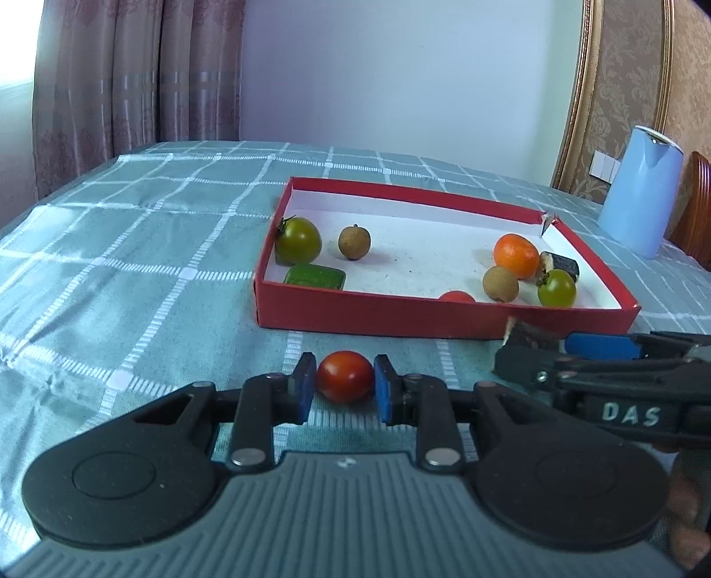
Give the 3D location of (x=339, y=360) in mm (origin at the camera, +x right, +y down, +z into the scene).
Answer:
(-3, 35, 144)

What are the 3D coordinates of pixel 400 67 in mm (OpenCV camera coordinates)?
(184, -740, 963)

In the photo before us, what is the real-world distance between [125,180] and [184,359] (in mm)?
373

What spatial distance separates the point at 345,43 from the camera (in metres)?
0.954

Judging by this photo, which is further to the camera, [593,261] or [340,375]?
[593,261]

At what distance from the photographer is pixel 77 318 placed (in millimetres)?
167

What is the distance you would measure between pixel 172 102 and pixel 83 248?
2.691 feet

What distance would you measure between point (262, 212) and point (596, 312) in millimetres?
316

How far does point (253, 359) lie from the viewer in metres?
0.172

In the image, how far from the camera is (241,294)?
216mm

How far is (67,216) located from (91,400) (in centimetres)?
29.0

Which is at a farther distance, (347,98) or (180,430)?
(347,98)

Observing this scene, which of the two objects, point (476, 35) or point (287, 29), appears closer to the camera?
point (476, 35)

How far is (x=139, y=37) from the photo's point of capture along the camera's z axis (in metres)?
0.554

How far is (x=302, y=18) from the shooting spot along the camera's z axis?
0.924 metres

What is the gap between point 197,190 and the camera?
36.7 centimetres

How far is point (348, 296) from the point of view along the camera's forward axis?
0.176 metres
